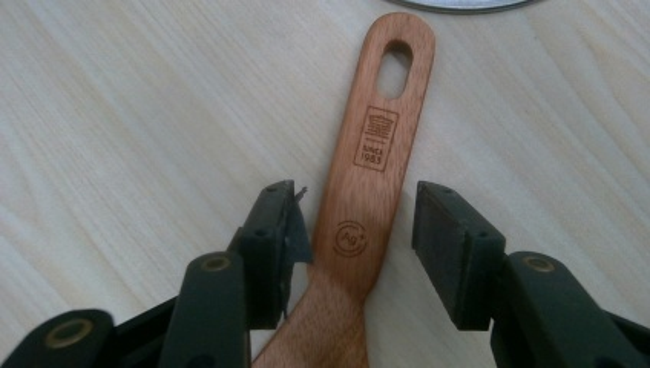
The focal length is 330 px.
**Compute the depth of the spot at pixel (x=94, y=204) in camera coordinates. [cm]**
12.4 cm

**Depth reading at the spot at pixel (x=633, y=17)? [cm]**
12.1 cm

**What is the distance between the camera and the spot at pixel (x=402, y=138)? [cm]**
11.4 cm

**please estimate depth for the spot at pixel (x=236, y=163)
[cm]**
12.3 cm

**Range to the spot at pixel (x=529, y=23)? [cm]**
12.1 cm

